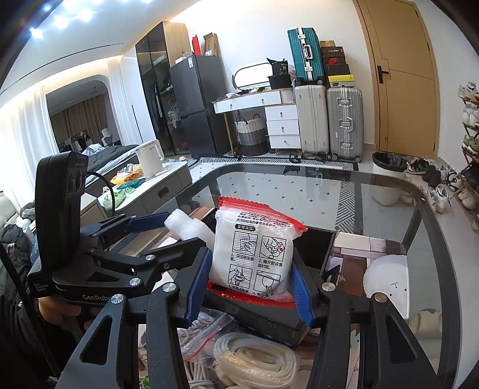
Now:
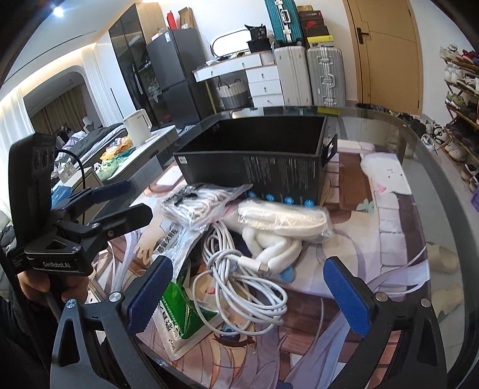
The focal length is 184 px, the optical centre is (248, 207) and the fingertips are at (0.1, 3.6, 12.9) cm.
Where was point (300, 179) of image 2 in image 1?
[279, 333]
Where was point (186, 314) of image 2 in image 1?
out of view
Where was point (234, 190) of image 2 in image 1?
[216, 317]
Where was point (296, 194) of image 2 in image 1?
[275, 336]
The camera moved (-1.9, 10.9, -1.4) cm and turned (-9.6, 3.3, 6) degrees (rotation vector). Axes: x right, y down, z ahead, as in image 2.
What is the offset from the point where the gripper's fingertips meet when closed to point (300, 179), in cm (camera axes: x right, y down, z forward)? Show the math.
Same point in image 1: (279, 333)
Lens distortion: too large to triangulate
Depth: about 16.4 cm
Right of the camera: about 4.8 cm
Down from the camera: about -2.6 cm
From the fingertips = (right, down, depth) - fingertips = (4.8, -2.6, 16.4) - (0.1, 3.6, 12.9) = (4.7, -6.2, 3.5) cm
Is that point where the fingertips would close? no
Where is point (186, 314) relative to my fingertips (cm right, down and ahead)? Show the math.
Same point in image 1: out of view, so can't triangulate
Depth: about 12.0 cm
Right of the camera: about -4.8 cm
Down from the camera: about 8.3 cm
From the fingertips = (right, down, depth) - fingertips = (-4.8, 8.3, 12.0) - (0.1, 3.6, 12.9) = (-4.9, 4.7, -0.9) cm
Is that point where the fingertips would close? no
